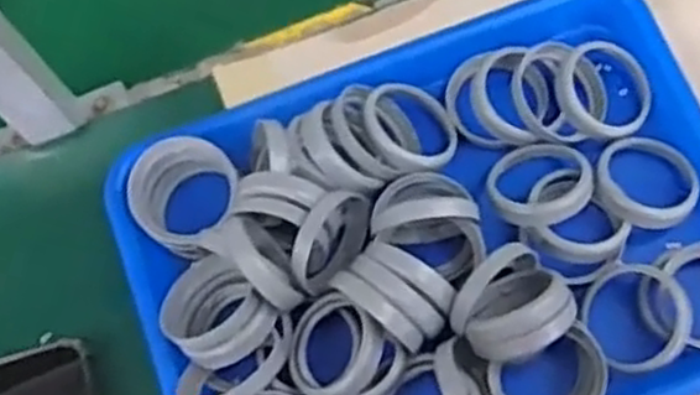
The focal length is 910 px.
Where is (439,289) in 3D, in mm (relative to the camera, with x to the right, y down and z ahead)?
(47, 48, 474)

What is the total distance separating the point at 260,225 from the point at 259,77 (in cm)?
11.1

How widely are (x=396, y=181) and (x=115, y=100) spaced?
0.649 feet

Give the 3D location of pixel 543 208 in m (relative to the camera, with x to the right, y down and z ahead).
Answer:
(0.108, 0.006, 0.500)

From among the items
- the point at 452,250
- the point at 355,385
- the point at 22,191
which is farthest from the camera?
the point at 22,191

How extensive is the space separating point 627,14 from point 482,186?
13.6cm

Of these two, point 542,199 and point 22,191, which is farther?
point 22,191

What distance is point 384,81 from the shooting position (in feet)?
1.785

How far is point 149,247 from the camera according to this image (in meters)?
0.531

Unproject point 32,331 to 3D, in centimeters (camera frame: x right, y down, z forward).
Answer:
(-18.4, 7.8, 54.9)

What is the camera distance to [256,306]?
19.19 inches

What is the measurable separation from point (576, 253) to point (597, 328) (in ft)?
0.142

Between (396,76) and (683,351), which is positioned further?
(396,76)

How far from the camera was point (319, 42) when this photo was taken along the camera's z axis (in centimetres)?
59.2

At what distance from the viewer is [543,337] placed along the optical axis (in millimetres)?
455

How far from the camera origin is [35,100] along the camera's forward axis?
54.2cm

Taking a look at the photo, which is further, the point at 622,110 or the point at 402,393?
the point at 622,110

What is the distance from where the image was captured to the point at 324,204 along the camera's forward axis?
0.488 metres

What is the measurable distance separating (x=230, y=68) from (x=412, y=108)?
121 mm

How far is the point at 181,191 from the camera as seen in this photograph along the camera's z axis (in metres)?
0.555

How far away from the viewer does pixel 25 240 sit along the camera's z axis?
56.7 centimetres

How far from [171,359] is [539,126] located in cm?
24.7

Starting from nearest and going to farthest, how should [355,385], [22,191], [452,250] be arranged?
[355,385], [452,250], [22,191]
